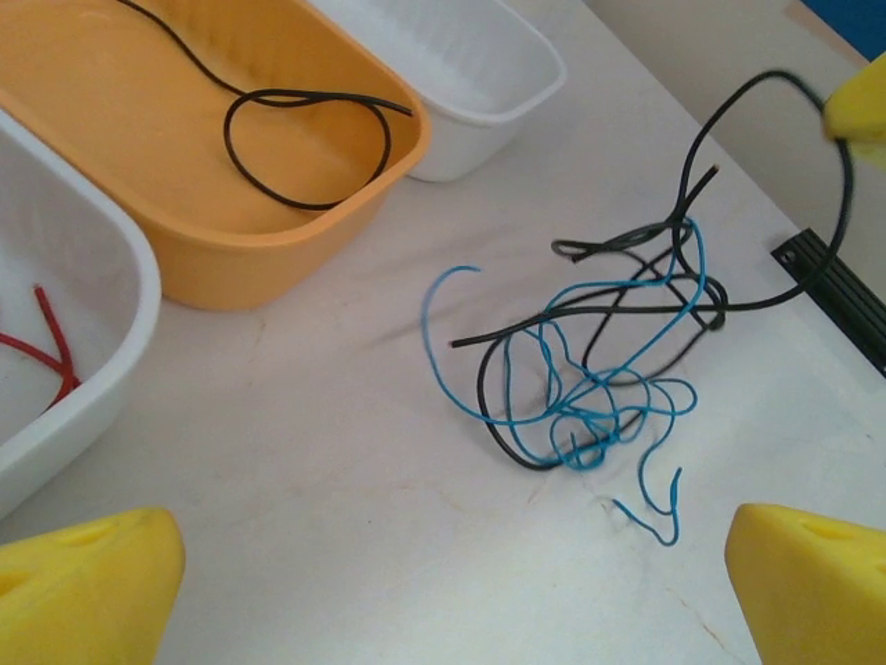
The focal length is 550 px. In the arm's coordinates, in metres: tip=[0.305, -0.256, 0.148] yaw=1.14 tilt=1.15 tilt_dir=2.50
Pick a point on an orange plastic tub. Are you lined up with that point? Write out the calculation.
Orange plastic tub: at (97, 79)
Spot straight below the gripper: (299, 642)
Error right in the image ≈ -0.149 m
Error up in the image ≈ 0.250 m
Image right, in the arm's axes = (cos(yaw), sin(yaw)) = (cos(1.14), sin(1.14)) = (0.418, 0.909)
Image up, in the arm's axes = (-sin(yaw), cos(yaw)) = (-0.909, 0.418)
Move = error right * image right + error up * image up = -0.149 * (0.418, 0.909) + 0.250 * (-0.909, 0.418) = (-0.290, -0.031) m
New position = tip + move = (0.305, -0.256) + (-0.290, -0.031) = (0.015, -0.287) m
Distance to move = sqrt((-0.290)^2 + (-0.031)^2) = 0.292 m
Lined up (within 0.02 m)? 0.292 >= 0.02, so no
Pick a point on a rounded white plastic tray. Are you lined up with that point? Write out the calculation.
Rounded white plastic tray: at (69, 241)
Spot straight below the gripper: (299, 642)
Error right in the image ≈ -0.109 m
Error up in the image ≈ 0.116 m
Image right, in the arm's axes = (cos(yaw), sin(yaw)) = (cos(1.14), sin(1.14)) = (0.418, 0.909)
Image up, in the arm's axes = (-sin(yaw), cos(yaw)) = (-0.909, 0.418)
Move = error right * image right + error up * image up = -0.109 * (0.418, 0.909) + 0.116 * (-0.909, 0.418) = (-0.151, -0.051) m
New position = tip + move = (0.305, -0.256) + (-0.151, -0.051) = (0.154, -0.307) m
Distance to move = sqrt((-0.151)^2 + (-0.051)^2) = 0.159 m
Lined up (within 0.02 m)? 0.159 >= 0.02, so no
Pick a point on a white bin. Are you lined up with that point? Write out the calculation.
White bin: at (481, 68)
Spot straight below the gripper: (299, 642)
Error right in the image ≈ 0.071 m
Error up in the image ≈ 0.388 m
Image right, in the arm's axes = (cos(yaw), sin(yaw)) = (cos(1.14), sin(1.14)) = (0.418, 0.909)
Image up, in the arm's axes = (-sin(yaw), cos(yaw)) = (-0.909, 0.418)
Move = error right * image right + error up * image up = 0.071 * (0.418, 0.909) + 0.388 * (-0.909, 0.418) = (-0.323, 0.227) m
New position = tip + move = (0.305, -0.256) + (-0.323, 0.227) = (-0.018, -0.029) m
Distance to move = sqrt((-0.323)^2 + 0.227^2) = 0.395 m
Lined up (within 0.02 m)? 0.395 >= 0.02, so no
